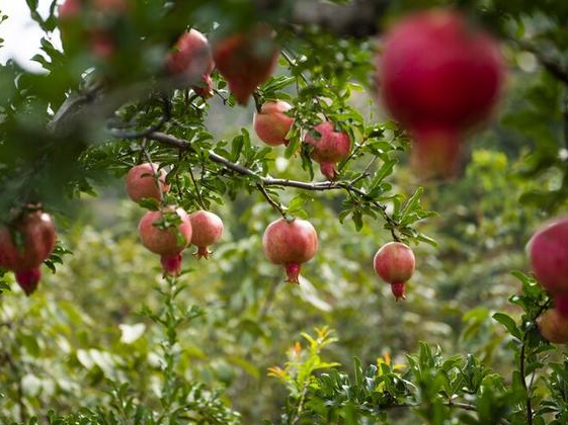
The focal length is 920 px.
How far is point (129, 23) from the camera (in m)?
0.726
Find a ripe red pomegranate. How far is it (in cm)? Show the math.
Position in the image: (439, 84)
Endpoints: (439, 9), (439, 175)
Span in pixels = 175 − 9 = 166 px
Actual span ≈ 12.3 cm
Distance = focal length × actual span / span in pixels = 920 × 12.3 / 166 = 68.2 cm
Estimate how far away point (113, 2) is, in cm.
83.8
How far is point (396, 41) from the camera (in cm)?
68.9
